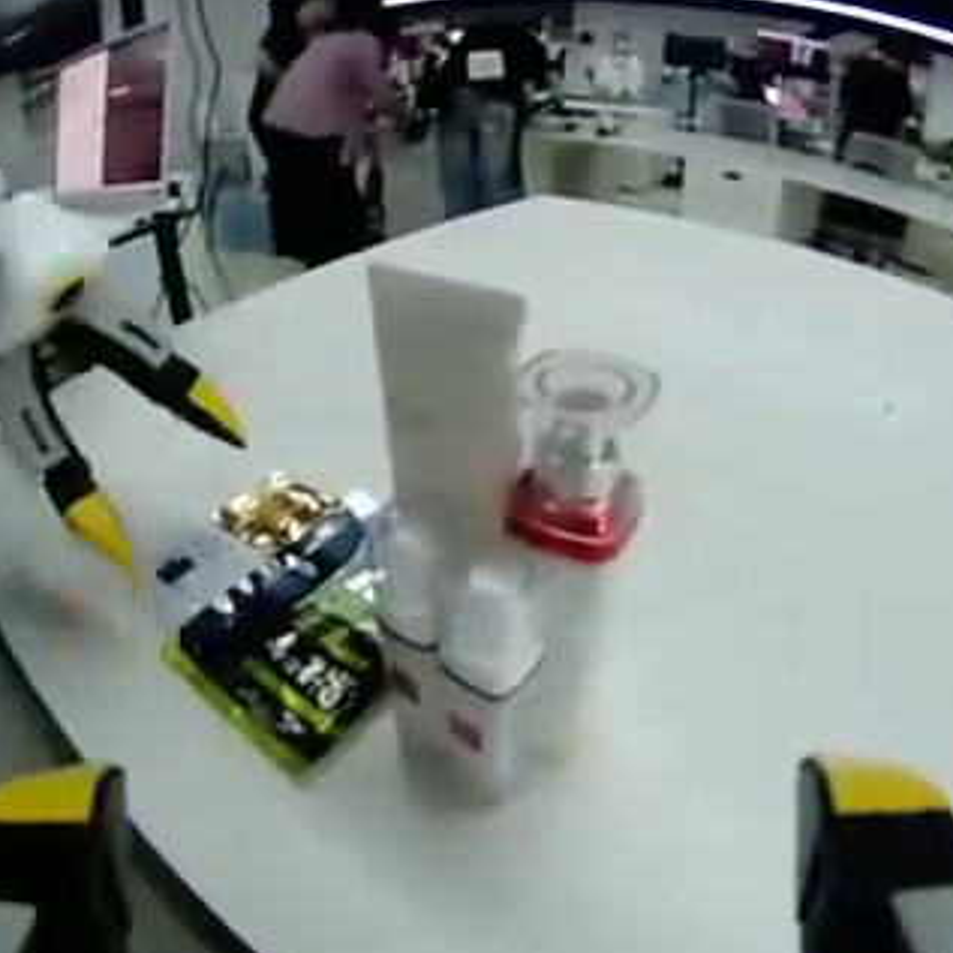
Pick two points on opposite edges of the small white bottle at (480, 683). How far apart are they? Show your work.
Real span ≈ 2.9 cm
Opposite edges: (443, 683), (533, 683)
Span in the image = 533 − 443 = 90 px
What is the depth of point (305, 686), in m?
0.279
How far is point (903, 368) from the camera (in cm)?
55.4
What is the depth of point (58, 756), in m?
0.247
